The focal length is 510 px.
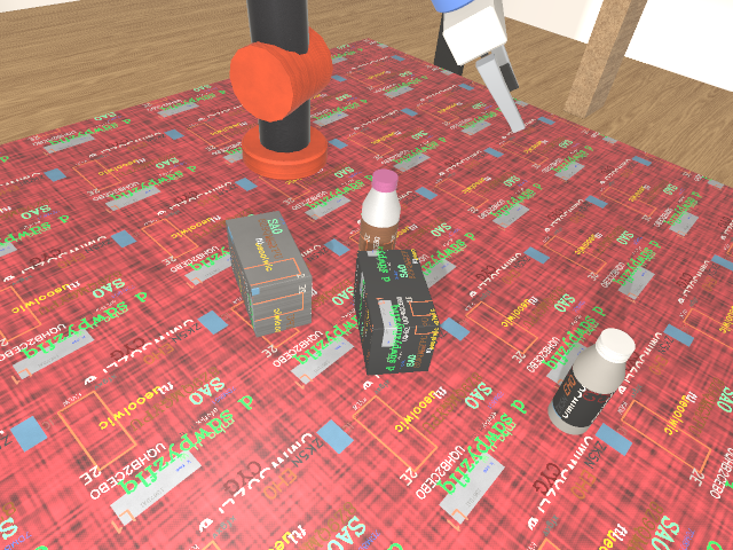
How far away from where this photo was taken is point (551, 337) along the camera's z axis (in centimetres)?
62.5

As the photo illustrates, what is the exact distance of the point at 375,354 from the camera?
0.536m

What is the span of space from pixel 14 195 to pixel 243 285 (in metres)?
0.416

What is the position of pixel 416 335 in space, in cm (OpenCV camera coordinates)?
(5.1, 6.2, 52.4)

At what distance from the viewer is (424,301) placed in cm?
54.1

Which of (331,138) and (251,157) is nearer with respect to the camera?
(251,157)

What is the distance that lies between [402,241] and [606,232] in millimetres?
327

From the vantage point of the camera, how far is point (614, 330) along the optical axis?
1.537ft

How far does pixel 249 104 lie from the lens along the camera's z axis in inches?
30.00

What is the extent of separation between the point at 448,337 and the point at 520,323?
0.324 ft

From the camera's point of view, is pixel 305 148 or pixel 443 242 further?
pixel 305 148

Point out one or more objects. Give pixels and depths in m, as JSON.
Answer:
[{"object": "box", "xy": [394, 312], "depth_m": 0.527}, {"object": "bottle", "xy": [380, 213], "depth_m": 0.605}]

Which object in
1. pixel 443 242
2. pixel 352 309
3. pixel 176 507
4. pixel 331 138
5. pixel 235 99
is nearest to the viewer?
pixel 176 507

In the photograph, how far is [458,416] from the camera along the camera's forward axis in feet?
1.751

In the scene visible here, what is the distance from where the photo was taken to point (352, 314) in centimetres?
62.5

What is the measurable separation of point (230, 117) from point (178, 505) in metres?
0.723

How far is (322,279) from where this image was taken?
666 mm

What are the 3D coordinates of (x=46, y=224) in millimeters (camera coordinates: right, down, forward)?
(-438, -70, 700)
